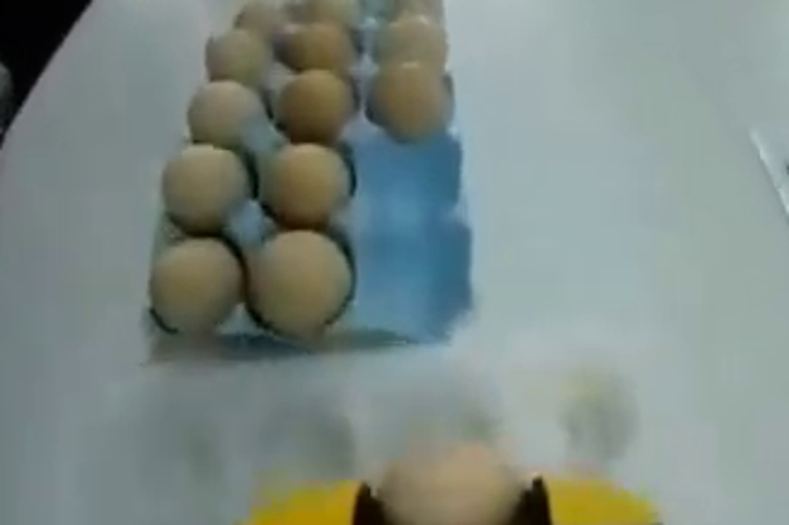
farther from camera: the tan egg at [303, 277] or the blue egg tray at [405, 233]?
The blue egg tray

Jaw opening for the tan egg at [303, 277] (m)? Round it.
Roughly 0.04 m

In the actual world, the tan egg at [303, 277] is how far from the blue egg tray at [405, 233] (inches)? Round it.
Roughly 2 in

